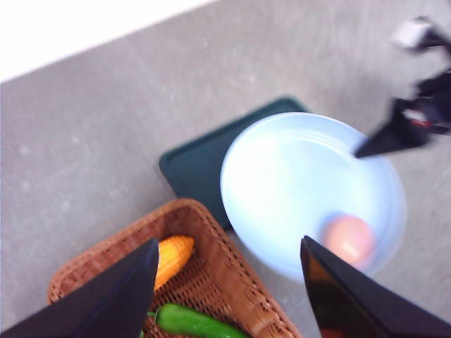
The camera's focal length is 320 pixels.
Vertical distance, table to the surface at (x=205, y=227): 2.3 in
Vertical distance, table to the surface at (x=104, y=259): 1.9 in
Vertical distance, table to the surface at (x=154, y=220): 2.5 in
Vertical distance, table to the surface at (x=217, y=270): 1.2 in
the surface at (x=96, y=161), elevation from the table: 0.0 in
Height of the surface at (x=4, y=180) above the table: 0.0 in
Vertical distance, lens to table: 16.8 in
